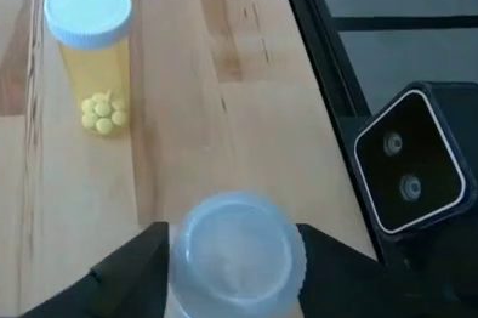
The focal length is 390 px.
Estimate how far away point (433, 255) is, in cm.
14.4
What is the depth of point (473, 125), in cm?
12.6
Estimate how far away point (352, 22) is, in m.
1.478
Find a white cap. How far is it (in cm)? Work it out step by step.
Position in the image: (86, 6)
Opposite edges: (44, 11), (131, 11)
Size in the image = 131 - 44 = 87 px
Physical size ~ 2.7 cm
Depth = focal length * physical size / size in the image = 390 * 2.7 / 87 = 12.1 cm
